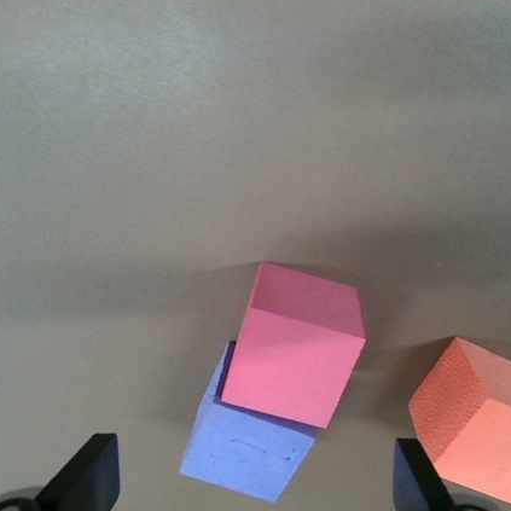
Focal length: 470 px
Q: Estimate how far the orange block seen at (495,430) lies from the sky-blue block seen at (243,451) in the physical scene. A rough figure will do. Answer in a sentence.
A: The real-world distance between the sky-blue block seen at (243,451) and the orange block seen at (495,430) is approximately 14 cm.
